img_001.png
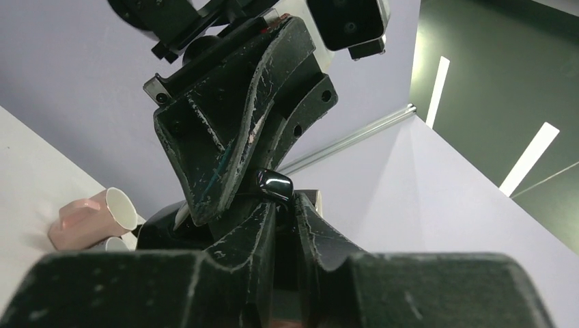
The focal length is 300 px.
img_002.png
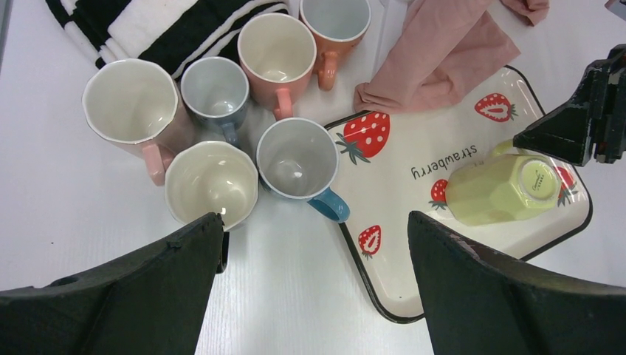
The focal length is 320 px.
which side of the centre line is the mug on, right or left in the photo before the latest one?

left

